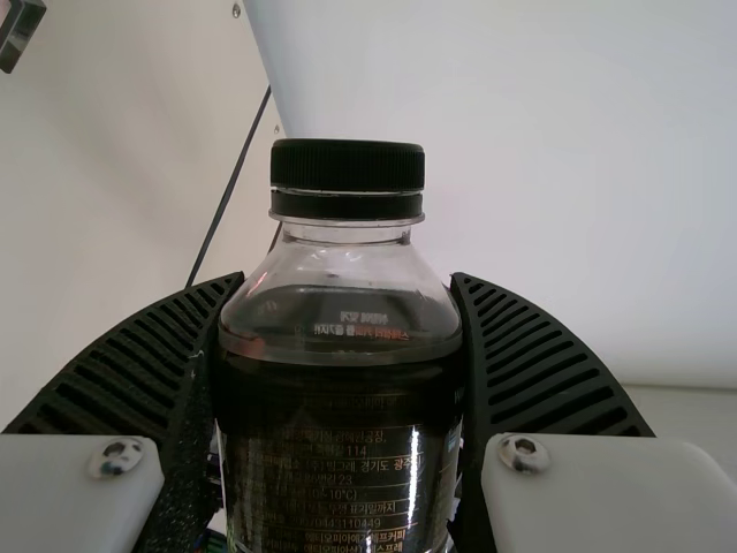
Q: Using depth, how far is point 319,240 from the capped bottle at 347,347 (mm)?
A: 27
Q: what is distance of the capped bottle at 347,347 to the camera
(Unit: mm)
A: 88
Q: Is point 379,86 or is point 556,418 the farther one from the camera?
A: point 379,86
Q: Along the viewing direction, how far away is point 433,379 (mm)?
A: 91
